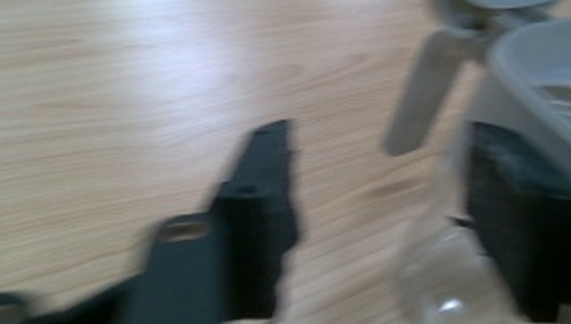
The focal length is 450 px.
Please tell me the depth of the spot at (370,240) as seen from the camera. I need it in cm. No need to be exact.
I'd say 19 centimeters.
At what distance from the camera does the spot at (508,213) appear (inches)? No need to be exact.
Looks like 3 inches.
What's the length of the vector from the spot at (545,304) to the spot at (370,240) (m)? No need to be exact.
approx 0.12 meters
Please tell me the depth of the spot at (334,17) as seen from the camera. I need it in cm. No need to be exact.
Maybe 33 centimeters.
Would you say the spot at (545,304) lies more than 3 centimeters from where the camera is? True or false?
True
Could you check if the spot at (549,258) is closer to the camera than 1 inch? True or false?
False
